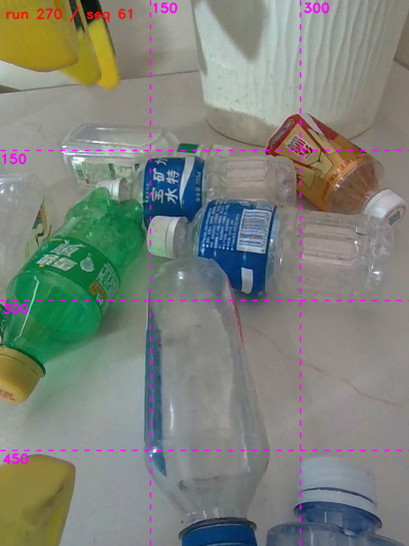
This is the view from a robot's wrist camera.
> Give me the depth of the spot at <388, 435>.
211 mm
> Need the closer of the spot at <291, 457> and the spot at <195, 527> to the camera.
The spot at <195, 527>
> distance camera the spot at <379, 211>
292 mm
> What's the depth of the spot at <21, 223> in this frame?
274 mm
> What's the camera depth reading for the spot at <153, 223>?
281 mm
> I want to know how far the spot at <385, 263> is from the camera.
236 mm
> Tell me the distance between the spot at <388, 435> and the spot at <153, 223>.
195 mm
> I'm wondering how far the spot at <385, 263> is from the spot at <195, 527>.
174 mm
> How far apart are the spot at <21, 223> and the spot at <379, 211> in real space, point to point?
262 mm
